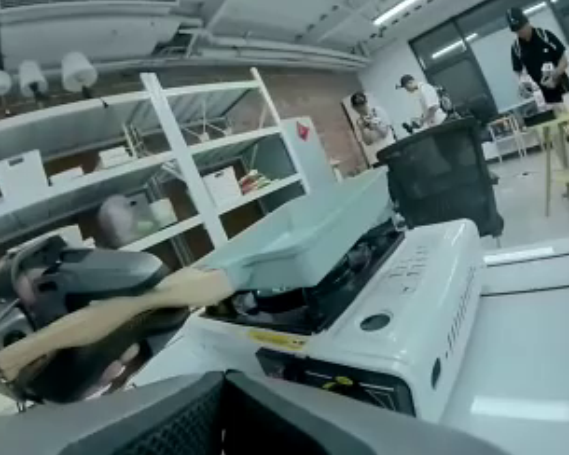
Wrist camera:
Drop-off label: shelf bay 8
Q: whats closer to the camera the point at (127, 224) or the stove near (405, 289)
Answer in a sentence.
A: The stove near (405, 289) is closer to the camera.
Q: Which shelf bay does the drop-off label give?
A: It gives shelf bay 8.
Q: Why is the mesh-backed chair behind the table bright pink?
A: The chair isn't pink; it's black.
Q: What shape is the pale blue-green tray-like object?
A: Rectangular
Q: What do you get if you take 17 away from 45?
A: Twenty-eight
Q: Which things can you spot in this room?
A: I can see a white portable stove, a pale blue-green tray, white shelves with boxes, a dark office chair, a table and three people in caps.
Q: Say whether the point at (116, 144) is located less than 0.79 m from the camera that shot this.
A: no
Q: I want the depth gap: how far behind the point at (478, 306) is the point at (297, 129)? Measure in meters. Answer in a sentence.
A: It's 2.16 m deeper.
